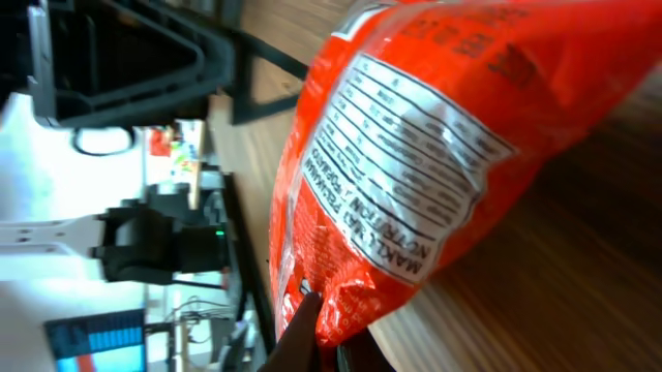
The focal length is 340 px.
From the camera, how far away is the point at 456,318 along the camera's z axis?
136 mm

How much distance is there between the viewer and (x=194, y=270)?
40.8cm

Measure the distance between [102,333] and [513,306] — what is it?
1.81 m

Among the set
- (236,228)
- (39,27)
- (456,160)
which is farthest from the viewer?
(236,228)

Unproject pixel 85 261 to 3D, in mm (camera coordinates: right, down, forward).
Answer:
(-250, 79, 343)

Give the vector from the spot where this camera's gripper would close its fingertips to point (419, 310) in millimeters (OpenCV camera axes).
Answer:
(43, 23, 60)

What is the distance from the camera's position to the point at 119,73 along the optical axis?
13.1 centimetres

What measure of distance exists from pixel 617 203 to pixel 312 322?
85mm

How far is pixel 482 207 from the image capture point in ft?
0.21

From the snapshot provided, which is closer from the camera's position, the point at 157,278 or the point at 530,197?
the point at 530,197

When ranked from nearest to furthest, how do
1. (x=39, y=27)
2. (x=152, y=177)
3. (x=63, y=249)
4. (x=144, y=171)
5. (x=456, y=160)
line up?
(x=456, y=160)
(x=39, y=27)
(x=63, y=249)
(x=152, y=177)
(x=144, y=171)

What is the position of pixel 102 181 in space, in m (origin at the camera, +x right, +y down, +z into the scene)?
(-1.675, -0.030, 2.480)

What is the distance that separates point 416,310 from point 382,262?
0.10m

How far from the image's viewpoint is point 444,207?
64 mm

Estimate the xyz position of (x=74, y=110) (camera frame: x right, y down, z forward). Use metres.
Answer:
(-0.099, -0.030, 0.130)

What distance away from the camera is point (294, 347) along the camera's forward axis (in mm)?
63

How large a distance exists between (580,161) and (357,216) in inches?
2.82

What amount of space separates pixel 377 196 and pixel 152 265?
0.38m

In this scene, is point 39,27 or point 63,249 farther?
point 63,249

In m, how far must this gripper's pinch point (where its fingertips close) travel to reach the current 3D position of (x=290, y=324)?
0.02

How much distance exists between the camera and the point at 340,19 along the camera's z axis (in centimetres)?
22.7

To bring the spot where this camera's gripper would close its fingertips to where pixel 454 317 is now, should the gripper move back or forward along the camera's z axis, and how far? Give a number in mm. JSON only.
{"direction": "forward", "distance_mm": 42}

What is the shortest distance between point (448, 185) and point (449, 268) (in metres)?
0.09

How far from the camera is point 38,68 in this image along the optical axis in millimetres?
126

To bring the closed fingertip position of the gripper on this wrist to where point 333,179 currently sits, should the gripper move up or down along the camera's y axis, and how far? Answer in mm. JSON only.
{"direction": "up", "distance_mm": 36}

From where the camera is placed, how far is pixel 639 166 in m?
0.08

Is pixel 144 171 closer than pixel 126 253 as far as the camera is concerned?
No
